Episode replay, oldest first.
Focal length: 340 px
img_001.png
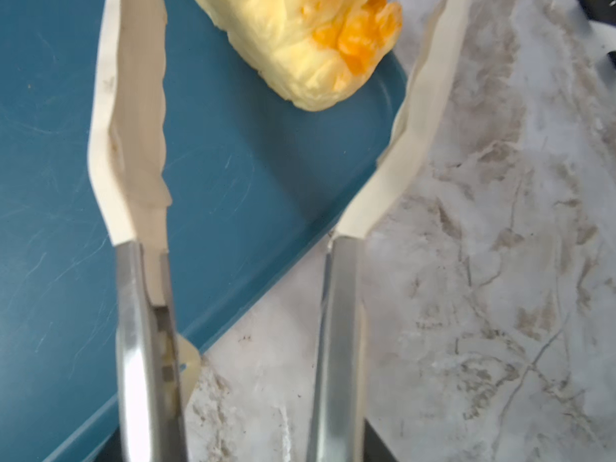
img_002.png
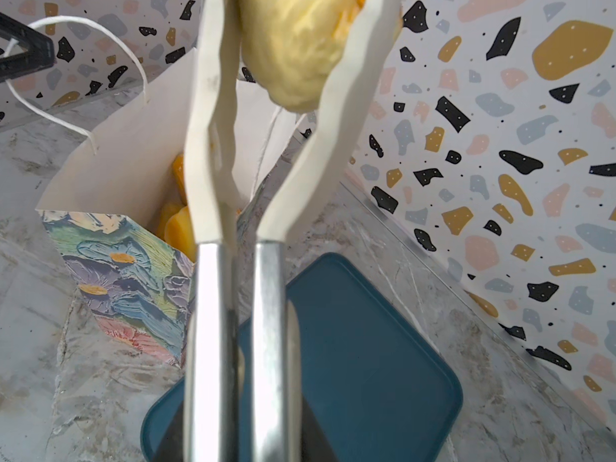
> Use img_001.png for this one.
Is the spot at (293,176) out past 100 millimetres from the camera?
Yes.
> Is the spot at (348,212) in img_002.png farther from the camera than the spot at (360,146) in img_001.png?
Yes.
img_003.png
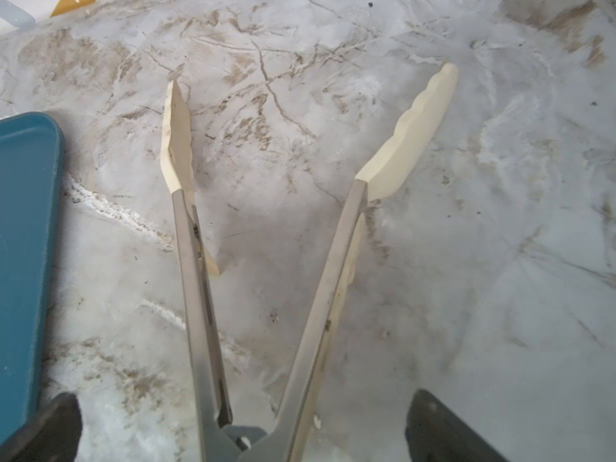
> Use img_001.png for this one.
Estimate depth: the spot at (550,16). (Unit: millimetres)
237 millimetres.
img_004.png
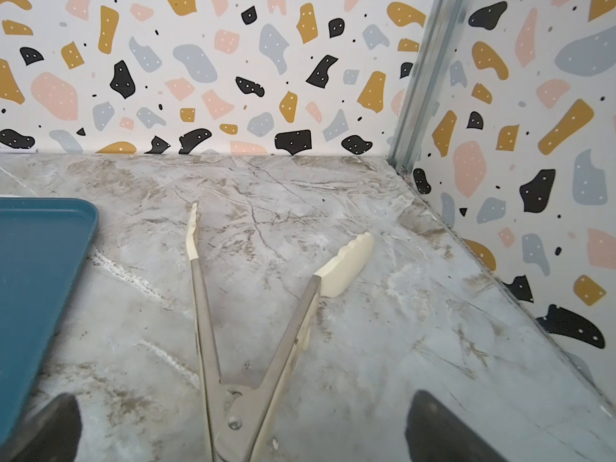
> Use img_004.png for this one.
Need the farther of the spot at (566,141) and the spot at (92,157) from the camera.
The spot at (92,157).
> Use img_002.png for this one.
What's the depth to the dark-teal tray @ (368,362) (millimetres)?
508 millimetres.
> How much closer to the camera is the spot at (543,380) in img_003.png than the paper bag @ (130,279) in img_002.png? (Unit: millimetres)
106 millimetres.
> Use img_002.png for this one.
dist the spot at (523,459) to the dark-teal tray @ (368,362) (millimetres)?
235 millimetres.
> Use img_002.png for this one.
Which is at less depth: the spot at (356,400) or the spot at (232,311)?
The spot at (232,311).
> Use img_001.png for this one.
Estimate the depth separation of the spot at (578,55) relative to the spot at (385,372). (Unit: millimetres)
43 millimetres.
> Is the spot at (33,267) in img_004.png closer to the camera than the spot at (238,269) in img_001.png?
No.
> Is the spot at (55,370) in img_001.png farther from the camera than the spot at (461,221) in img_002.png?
No.
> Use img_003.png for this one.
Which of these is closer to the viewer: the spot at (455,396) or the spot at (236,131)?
The spot at (455,396).
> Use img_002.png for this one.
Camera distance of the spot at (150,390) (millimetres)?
388 millimetres.
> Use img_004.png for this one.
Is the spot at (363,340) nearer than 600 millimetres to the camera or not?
Yes.
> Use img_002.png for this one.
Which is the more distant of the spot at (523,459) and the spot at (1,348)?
The spot at (523,459).
